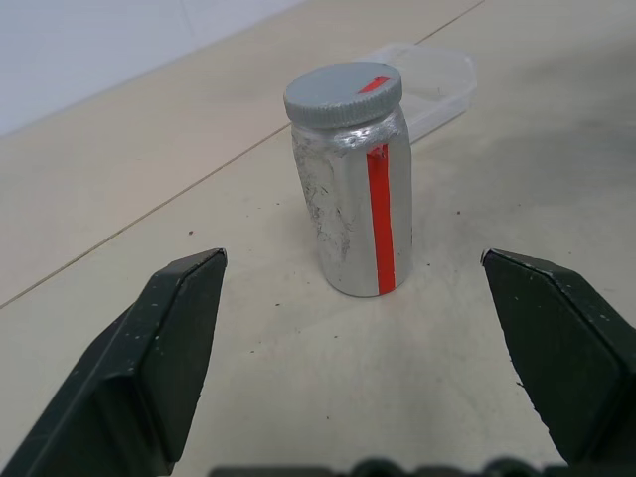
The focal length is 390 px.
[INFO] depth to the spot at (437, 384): 0.158 m
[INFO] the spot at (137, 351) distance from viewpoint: 0.061 m
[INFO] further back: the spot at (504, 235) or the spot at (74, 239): The spot at (74, 239)
